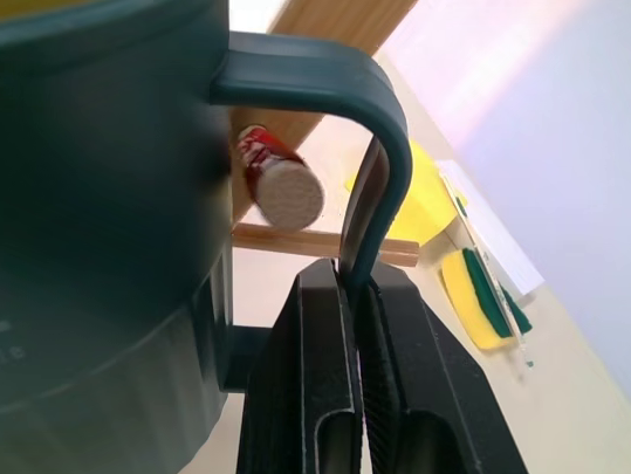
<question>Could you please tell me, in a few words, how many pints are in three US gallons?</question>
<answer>24 US pints</answer>
<question>What's the straight distance from the spot at x=329, y=83 over to the point at x=279, y=187 (inches)? Return JSON.</question>
<answer>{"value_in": 1.3}</answer>
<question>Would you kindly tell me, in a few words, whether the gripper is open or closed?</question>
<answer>Closed, or nearly so</answer>
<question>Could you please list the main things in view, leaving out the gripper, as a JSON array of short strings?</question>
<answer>["dark teal mug", "red and white cylindrical object", "wooden pieces", "flat yellow item", "yellow and green sponge", "thin white stick with green ends"]</answer>
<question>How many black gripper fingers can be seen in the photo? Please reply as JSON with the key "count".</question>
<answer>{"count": 2}</answer>
